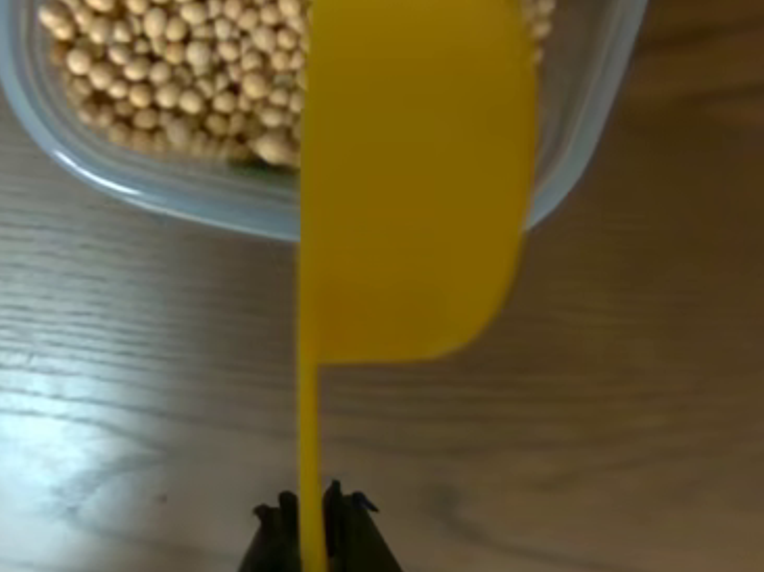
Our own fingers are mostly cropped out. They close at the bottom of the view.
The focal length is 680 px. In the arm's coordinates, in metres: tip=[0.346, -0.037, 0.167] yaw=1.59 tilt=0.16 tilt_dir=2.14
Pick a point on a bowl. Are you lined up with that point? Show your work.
Bowl: pixel (224, 195)
Going straight down, the gripper lands at: (232, 249)
Error right in the image ≈ -0.004 m
Error up in the image ≈ 0.033 m
Image right, in the arm's axes = (cos(yaw), sin(yaw)) = (cos(1.59), sin(1.59)) = (-0.019, 1.000)
Image up, in the arm's axes = (-sin(yaw), cos(yaw)) = (-1.000, -0.019)
Move = error right × image right + error up × image up = -0.004 × (-0.019, 1.000) + 0.033 × (-1.000, -0.019) = (-0.033, -0.005) m
New position = tip + move = (0.346, -0.037) + (-0.033, -0.005) = (0.313, -0.042) m
Distance to move = √((-0.033)² + (-0.005)²) = 0.033 m
Lined up (within 0.02 m)? 0.033 ≥ 0.02, so no
